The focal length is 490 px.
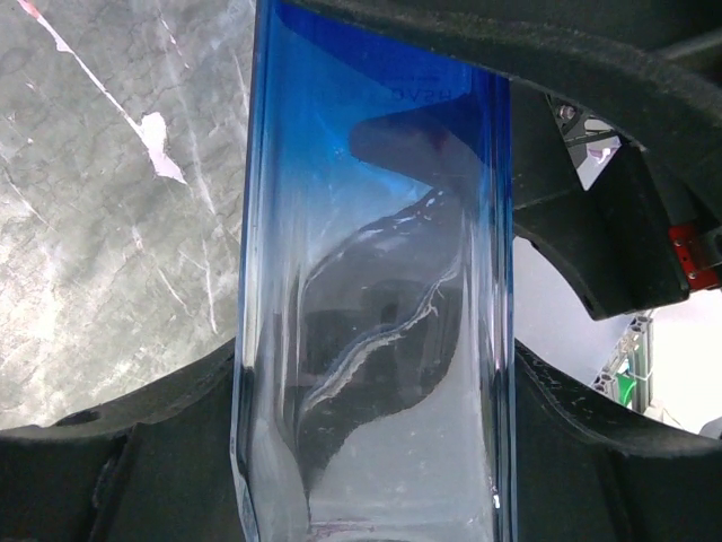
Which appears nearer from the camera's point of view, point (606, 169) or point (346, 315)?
point (346, 315)

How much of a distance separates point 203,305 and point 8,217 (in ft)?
0.298

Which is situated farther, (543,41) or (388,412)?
(388,412)

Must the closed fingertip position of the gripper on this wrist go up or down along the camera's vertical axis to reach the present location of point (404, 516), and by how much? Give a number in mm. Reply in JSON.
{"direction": "down", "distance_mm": 32}

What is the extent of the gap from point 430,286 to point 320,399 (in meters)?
0.032

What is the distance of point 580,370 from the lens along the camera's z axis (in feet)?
2.127

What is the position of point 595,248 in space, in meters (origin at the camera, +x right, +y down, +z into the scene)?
(0.086, -0.008, 0.171)

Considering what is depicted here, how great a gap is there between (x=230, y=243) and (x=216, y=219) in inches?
0.61

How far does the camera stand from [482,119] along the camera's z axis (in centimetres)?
10.7

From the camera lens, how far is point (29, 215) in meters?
0.201

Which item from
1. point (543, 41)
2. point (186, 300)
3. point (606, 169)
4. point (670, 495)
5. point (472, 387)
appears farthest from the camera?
point (186, 300)

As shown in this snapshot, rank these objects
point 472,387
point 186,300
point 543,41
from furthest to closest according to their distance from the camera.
1. point 186,300
2. point 472,387
3. point 543,41

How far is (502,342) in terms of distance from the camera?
101mm

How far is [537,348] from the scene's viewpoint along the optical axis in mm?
534

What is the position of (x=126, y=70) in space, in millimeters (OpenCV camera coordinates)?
(-94, -81, 206)

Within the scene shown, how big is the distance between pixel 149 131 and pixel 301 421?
0.168 m

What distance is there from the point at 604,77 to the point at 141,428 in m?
0.089

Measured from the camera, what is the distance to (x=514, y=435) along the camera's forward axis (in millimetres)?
101

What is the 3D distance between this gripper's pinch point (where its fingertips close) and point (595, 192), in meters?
0.093

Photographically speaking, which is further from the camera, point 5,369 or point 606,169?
point 5,369

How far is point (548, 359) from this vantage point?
566mm

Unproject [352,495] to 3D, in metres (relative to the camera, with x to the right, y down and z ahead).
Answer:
(-0.002, 0.046, 0.100)

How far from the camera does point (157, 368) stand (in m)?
0.255

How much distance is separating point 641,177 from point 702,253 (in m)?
0.028

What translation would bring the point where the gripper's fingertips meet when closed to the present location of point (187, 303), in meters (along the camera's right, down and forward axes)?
(-0.094, -0.002, 0.105)

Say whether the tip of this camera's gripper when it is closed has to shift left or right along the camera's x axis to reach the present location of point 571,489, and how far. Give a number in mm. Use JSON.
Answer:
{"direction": "right", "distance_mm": 23}

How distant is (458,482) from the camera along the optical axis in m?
0.098
